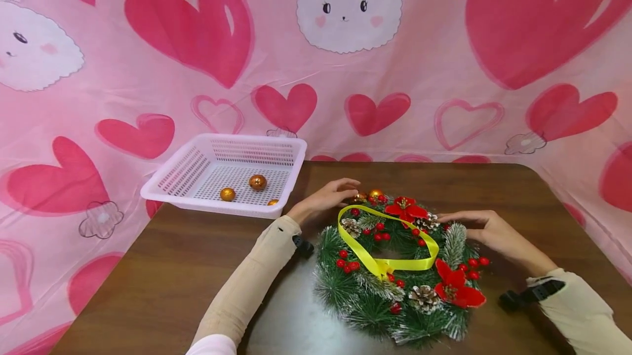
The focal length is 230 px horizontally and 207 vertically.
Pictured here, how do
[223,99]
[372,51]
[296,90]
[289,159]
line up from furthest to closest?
[289,159] > [223,99] > [296,90] > [372,51]

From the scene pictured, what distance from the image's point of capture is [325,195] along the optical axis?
1.558 feet

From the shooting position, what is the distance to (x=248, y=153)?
0.683m

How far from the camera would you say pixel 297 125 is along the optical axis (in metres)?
0.598

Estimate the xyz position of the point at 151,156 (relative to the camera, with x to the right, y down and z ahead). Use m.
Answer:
(-0.433, -0.059, 0.601)

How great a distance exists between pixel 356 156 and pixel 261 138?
277mm

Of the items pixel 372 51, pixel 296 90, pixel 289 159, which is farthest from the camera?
pixel 289 159

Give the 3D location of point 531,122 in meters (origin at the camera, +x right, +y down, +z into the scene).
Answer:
(0.499, -0.140, 0.532)

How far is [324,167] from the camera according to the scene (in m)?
0.689

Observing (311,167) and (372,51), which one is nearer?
(372,51)

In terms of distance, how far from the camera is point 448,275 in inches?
14.72

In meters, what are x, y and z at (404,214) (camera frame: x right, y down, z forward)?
(0.181, 0.088, 0.472)

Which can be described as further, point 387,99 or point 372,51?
point 387,99

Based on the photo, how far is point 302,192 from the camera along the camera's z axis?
2.019ft

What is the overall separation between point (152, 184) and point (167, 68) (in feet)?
0.959

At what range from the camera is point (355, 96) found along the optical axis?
0.516 m

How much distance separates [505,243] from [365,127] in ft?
1.263

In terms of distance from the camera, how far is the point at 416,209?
46.7cm

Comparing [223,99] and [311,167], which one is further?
[311,167]

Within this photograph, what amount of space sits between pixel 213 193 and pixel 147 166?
0.187 metres

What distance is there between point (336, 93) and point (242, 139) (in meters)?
0.309

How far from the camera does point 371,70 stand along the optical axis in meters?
0.464

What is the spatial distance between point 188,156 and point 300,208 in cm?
40.0
